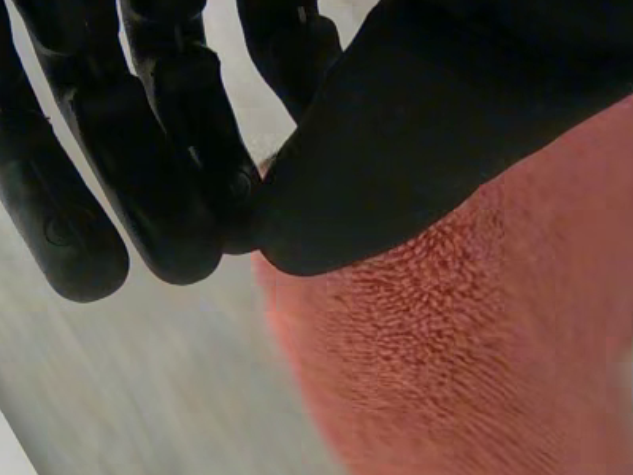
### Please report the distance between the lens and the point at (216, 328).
619 millimetres.

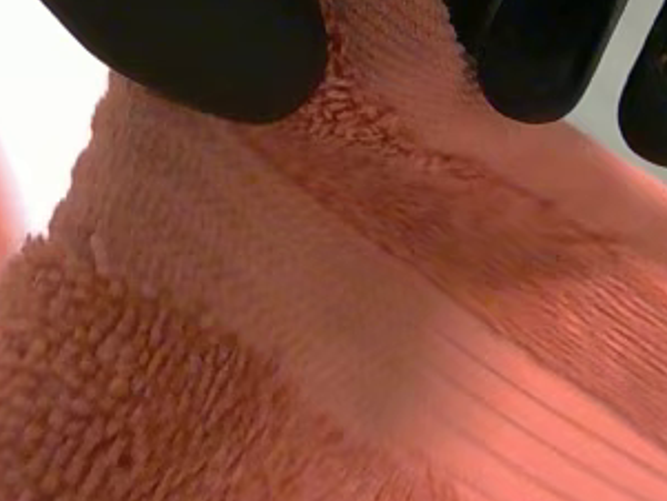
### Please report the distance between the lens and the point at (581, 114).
614 millimetres.

